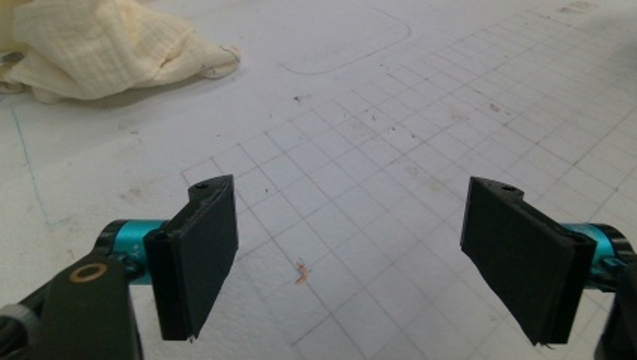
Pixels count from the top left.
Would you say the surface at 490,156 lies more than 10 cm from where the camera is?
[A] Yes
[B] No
[A]
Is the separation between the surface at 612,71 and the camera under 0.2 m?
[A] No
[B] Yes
[A]
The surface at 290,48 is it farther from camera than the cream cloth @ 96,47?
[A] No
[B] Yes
[B]
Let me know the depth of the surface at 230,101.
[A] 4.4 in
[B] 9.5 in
[B]
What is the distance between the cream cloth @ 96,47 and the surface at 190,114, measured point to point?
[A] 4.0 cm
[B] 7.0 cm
[B]
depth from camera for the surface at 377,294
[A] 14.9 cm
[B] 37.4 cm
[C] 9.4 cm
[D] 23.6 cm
[A]
